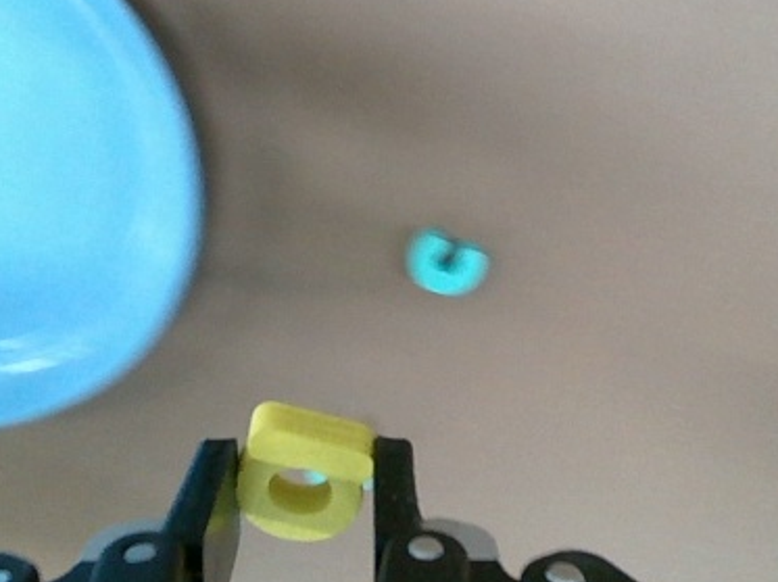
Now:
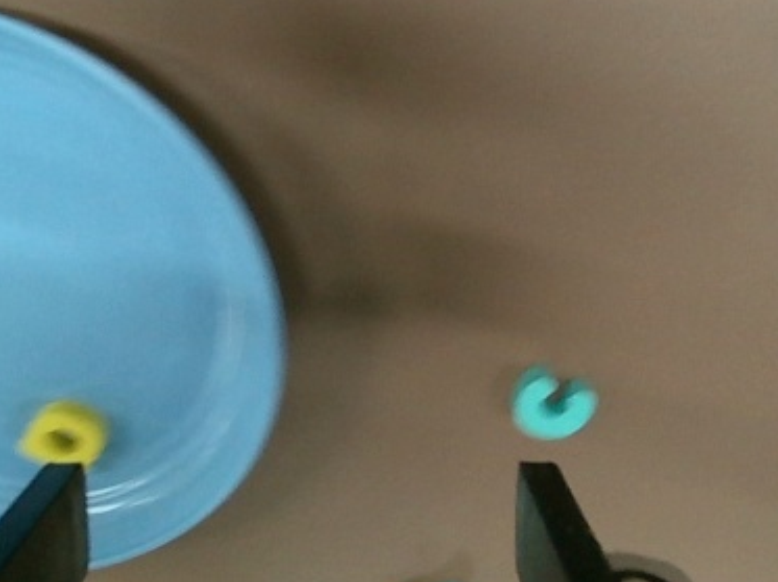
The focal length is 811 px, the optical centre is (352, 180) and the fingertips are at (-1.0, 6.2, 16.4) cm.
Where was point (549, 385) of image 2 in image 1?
[443, 246]
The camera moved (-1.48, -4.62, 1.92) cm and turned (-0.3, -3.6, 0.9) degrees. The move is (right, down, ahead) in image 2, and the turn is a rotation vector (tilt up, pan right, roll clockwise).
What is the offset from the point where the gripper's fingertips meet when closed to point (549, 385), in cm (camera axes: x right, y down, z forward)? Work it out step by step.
In image 1: (443, 246)
Lens distortion: small
Without the rotation = (443, 246) rotated by (0.3, 3.6, -0.9) degrees = (496, 240)
Disparity in y = 240 - 385 = -145 px
Pixels from centre = 240 - 180 = 60 px
Depth = (focal length × move down - pixels from centre × move ahead) / disparity = (811 × (-4.62) - 60 × 1.92) / (-145) = (-3746.82 - 115.2) / (-145) = -3862.02 / (-145) = 26.6 cm
Right of the camera = (x - centre x) × depth / focal length = (549 - 352) × 26.6 / 811 = 6.5 cm
Down from the camera = (y - centre y) × depth / focal length = (385 - 180) × 26.6 / 811 = 6.7 cm
From the fingertips = (right, down, depth) - fingertips = (6.5, 6.7, 26.6) - (-1.0, 6.2, 16.4) = (7.5, 0.5, 10.2) cm
If I closed now, would that point be between the fingertips? no
